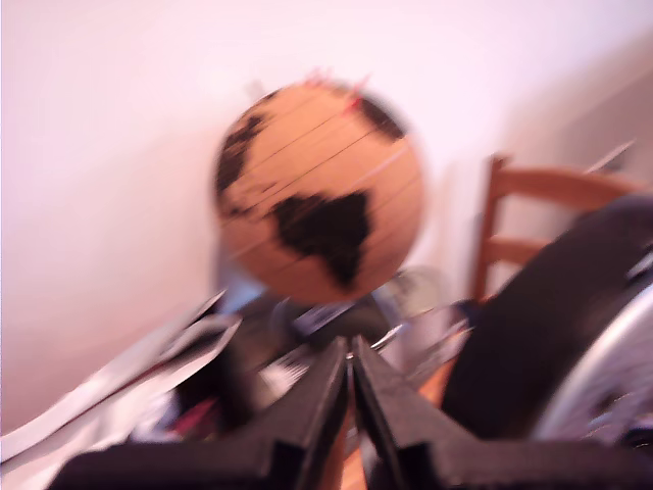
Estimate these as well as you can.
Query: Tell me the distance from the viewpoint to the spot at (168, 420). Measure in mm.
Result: The spot at (168, 420) sits 435 millimetres from the camera.
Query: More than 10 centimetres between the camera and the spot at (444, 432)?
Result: nope
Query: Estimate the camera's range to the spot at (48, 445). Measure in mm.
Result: The camera sees the spot at (48, 445) at a depth of 424 millimetres.
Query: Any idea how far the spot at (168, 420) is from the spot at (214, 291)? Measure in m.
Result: A string stretched from the spot at (168, 420) to the spot at (214, 291) would measure 0.255 metres.
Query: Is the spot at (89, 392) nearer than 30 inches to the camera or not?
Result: yep
